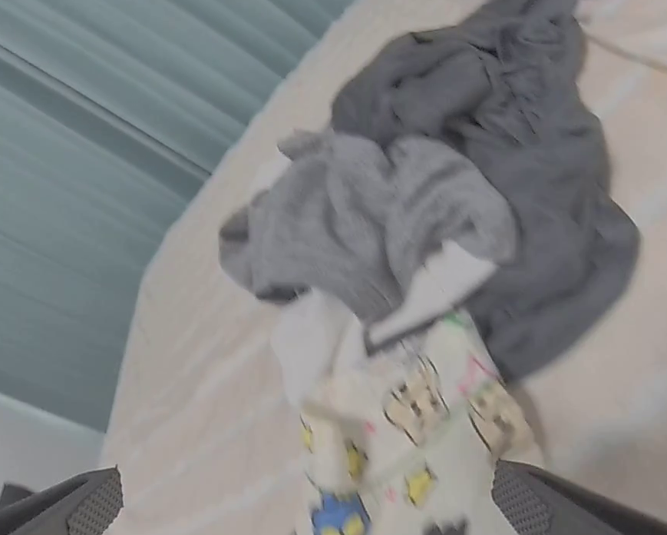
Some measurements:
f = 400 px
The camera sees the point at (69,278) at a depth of 1416 mm.
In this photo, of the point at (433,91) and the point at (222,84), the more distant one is the point at (222,84).
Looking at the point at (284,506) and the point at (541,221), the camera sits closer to the point at (541,221).
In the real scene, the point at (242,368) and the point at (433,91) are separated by 321 mm, point to point.
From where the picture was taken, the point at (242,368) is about 404 mm away.
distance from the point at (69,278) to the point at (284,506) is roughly 1562 mm
